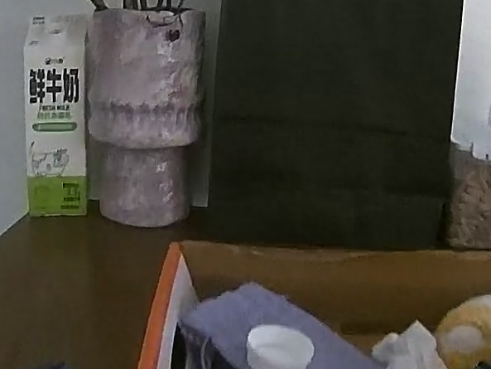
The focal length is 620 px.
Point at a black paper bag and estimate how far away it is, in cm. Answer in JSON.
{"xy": [335, 90], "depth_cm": 63.2}
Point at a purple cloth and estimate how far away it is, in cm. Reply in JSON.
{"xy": [236, 317], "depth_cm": 41.0}
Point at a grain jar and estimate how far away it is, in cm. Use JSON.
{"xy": [487, 197], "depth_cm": 66.1}
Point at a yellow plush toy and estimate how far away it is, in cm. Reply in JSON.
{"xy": [477, 321], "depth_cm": 39.5}
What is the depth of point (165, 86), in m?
0.635
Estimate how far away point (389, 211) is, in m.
0.663
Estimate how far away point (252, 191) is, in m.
0.668
